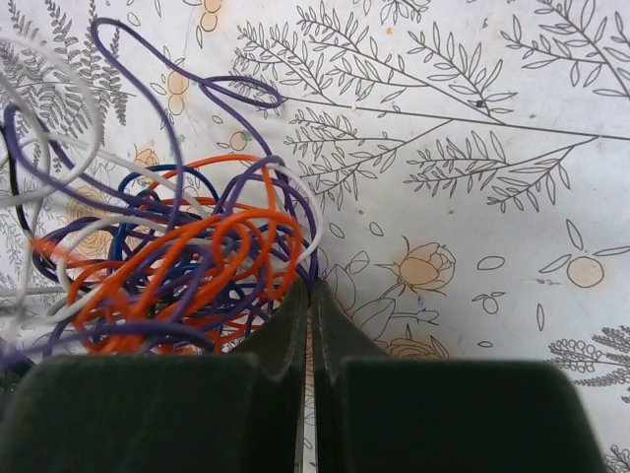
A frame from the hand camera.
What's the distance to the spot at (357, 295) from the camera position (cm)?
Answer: approximately 14.7 cm
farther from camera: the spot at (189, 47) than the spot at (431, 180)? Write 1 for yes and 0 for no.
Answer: 1
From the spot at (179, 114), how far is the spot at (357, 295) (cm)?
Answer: approximately 11.3 cm
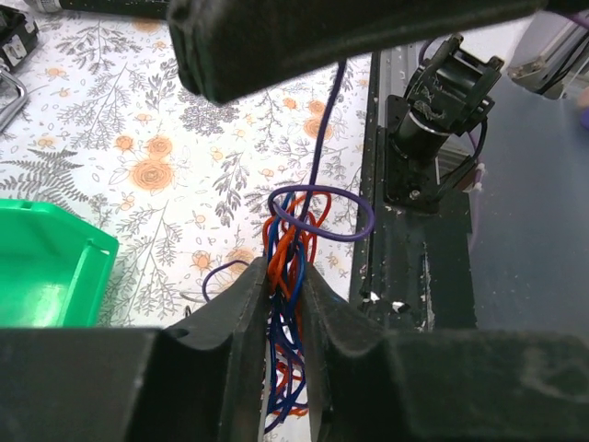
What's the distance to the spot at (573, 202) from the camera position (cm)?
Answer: approximately 50.4 cm
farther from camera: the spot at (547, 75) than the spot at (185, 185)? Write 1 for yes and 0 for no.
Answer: 1
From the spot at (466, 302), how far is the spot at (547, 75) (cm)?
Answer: approximately 51.0 cm
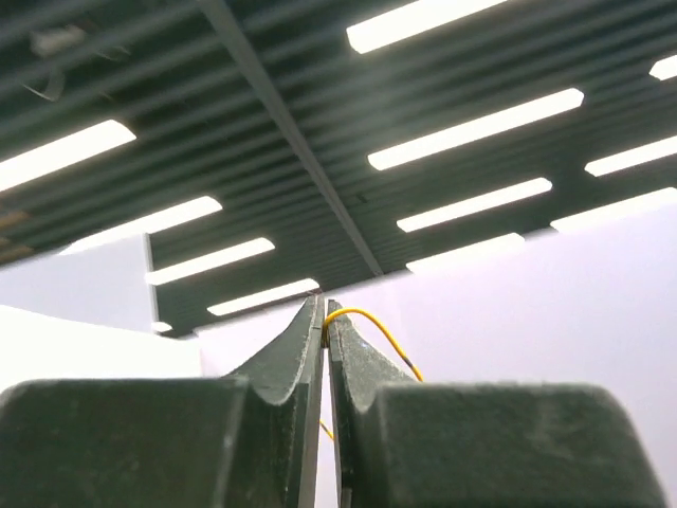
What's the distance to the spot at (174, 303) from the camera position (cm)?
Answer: approximately 254.8 cm
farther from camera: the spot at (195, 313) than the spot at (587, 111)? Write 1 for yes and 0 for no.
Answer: 1
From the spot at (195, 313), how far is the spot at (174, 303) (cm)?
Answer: approximately 18.3 cm
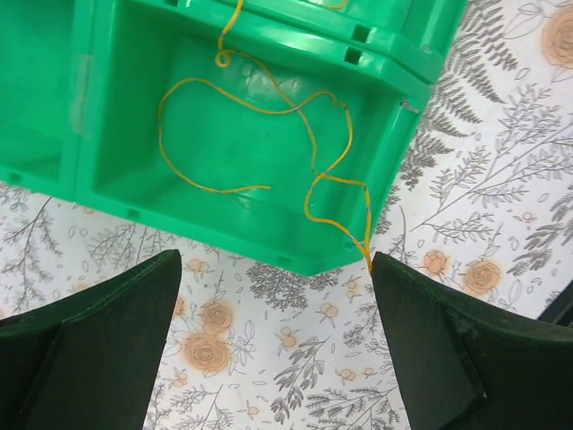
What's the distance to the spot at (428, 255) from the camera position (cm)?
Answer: approximately 27.4 cm
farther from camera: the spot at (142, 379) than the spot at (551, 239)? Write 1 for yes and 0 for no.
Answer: 0
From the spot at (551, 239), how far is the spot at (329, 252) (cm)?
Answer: approximately 18.1 cm
